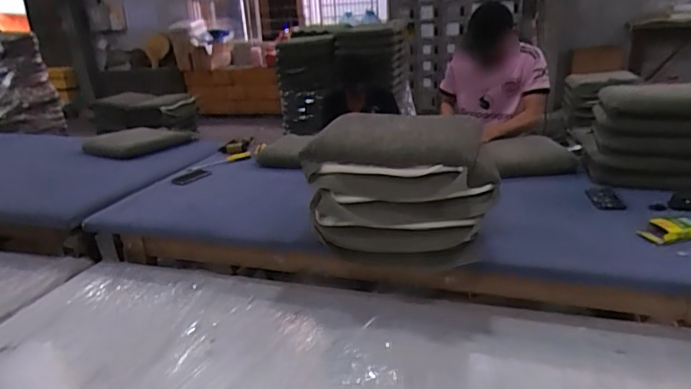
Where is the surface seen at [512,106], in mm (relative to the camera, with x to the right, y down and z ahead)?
(771, -406, 2269)

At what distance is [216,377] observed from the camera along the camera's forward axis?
3.738ft

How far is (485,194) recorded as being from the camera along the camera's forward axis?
1.170 metres

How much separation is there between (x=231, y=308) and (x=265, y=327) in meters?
0.158

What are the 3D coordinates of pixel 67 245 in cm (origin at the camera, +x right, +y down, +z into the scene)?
(-97.0, 17.9, 170.9)

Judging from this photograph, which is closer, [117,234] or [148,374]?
[148,374]

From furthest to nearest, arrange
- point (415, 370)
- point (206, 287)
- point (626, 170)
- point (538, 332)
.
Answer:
point (626, 170) → point (206, 287) → point (538, 332) → point (415, 370)

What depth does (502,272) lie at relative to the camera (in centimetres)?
128.8

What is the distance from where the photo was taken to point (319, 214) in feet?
4.101

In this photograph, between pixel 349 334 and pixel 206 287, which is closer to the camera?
pixel 349 334

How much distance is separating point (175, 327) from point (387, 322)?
0.553 m

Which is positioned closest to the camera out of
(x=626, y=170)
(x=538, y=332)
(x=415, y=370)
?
(x=415, y=370)

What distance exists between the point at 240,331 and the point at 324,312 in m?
0.225

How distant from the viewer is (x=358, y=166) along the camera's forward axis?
1226mm

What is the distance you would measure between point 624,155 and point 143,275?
163.8 centimetres

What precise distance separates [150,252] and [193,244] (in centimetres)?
15.3

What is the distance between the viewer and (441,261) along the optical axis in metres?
1.233

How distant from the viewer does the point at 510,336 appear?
46.94 inches

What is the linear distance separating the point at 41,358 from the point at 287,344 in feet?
2.573

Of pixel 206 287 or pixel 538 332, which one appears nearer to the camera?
pixel 538 332

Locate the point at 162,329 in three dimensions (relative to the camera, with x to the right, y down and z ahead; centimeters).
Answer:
(-47.7, 35.3, 127.9)

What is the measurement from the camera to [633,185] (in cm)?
161.6

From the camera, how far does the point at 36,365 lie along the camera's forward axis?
1.513ft
